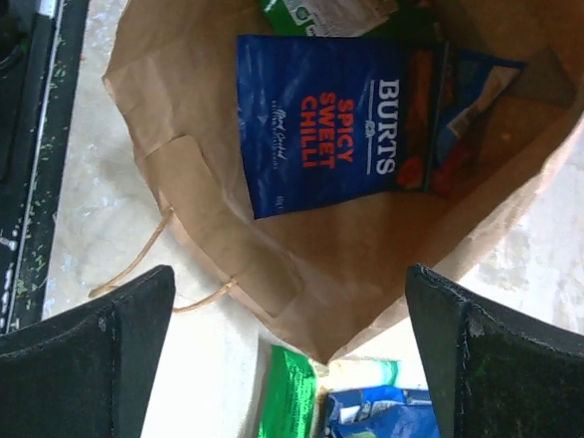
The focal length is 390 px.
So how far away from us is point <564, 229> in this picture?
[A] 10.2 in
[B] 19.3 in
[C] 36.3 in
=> B
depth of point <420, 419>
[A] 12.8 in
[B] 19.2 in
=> A
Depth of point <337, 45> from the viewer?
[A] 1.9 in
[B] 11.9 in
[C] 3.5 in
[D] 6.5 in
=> B
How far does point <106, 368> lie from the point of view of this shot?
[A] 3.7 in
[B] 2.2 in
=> A
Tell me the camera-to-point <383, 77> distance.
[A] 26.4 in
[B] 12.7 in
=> B
